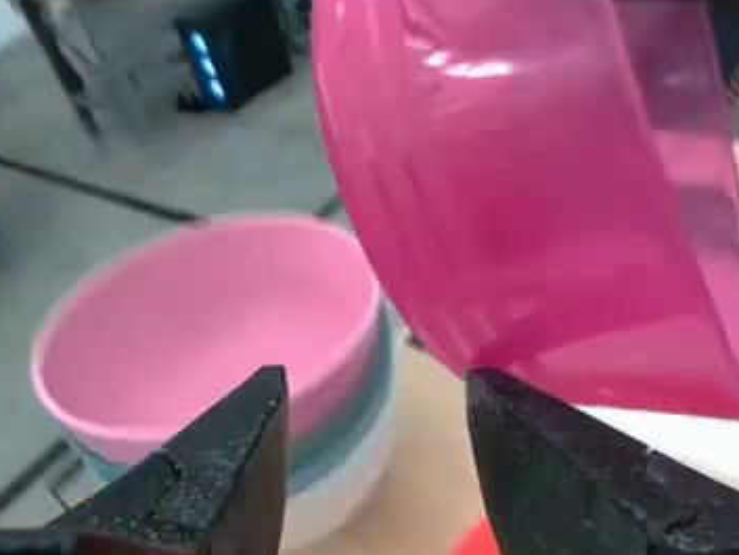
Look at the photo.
- the depth at the surface at <143, 70>? (in m)
- about 3.6 m
- Compute the depth of the surface at <204, 7> in camera coordinates. (in m)
- about 3.4 m
- Calculate the distance from the surface at <204, 7> to the surface at <84, 218>. (in m)
- about 1.2 m
